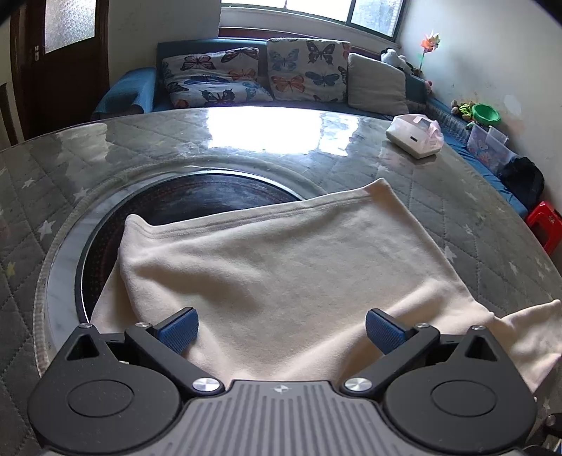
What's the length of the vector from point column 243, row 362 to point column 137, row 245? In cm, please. I get 11.5 cm.
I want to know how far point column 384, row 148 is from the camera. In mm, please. It's 409 mm away.
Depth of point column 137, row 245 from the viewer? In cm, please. Its depth is about 17.5 cm.
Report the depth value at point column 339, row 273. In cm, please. It's roughly 21.0 cm from the lens.
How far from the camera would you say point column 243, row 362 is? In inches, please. About 6.0 in.
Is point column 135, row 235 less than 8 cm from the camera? no
